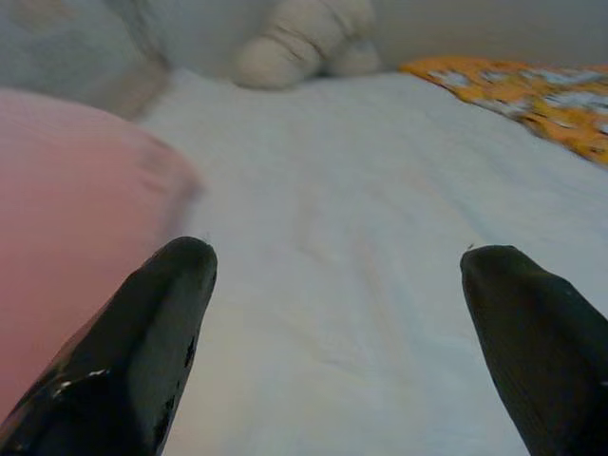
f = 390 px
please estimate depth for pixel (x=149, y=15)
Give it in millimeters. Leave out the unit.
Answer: 1046
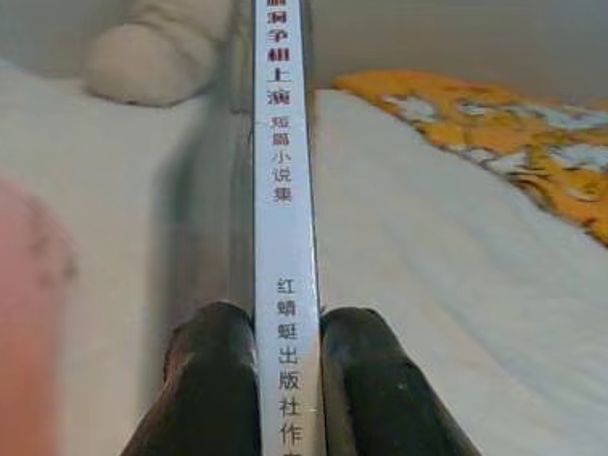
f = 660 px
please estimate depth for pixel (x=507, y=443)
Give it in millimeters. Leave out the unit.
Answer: 449
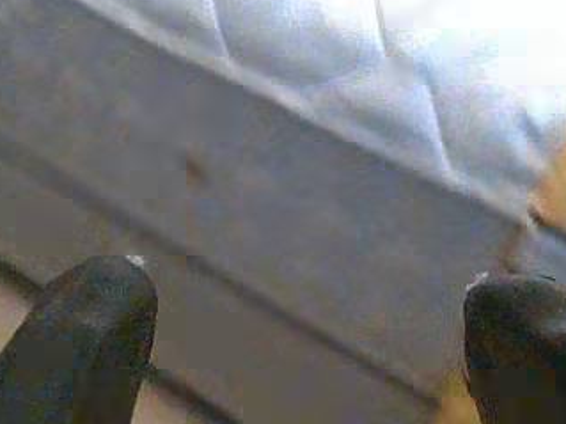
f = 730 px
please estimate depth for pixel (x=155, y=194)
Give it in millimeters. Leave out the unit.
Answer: 604
